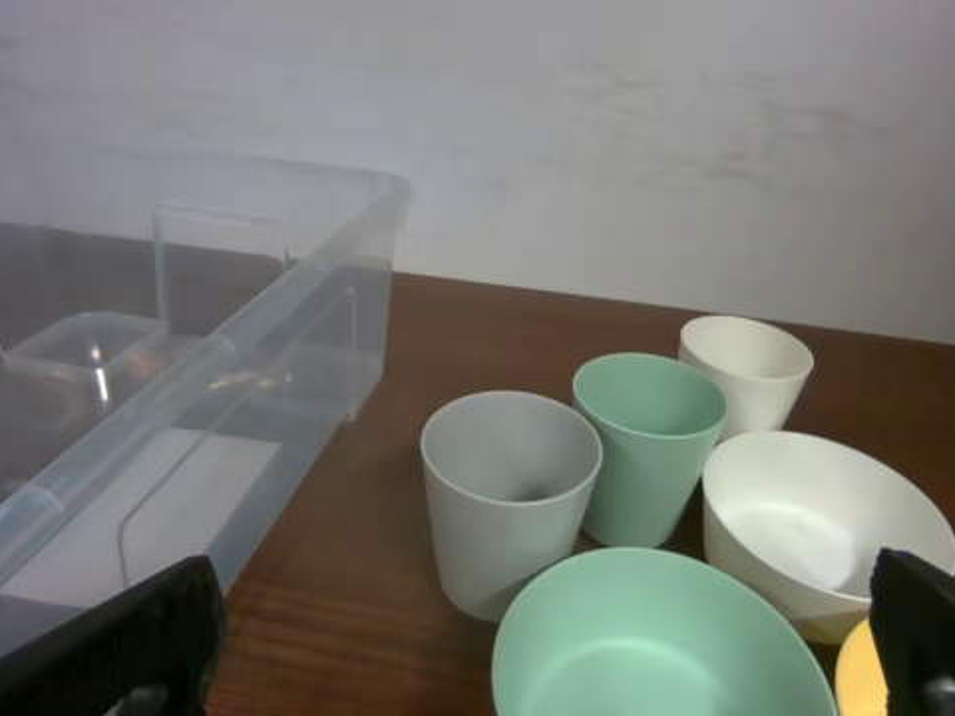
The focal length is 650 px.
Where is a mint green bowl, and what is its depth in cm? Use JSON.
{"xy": [637, 635], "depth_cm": 27.8}
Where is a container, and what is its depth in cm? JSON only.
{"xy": [146, 291], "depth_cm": 47.6}
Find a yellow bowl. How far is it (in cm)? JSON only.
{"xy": [858, 679], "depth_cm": 23.3}
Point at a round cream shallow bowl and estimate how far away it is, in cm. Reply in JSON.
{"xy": [808, 506], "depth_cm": 36.7}
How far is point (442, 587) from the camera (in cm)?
30.4
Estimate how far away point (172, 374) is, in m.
0.208
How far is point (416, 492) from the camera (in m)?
0.360
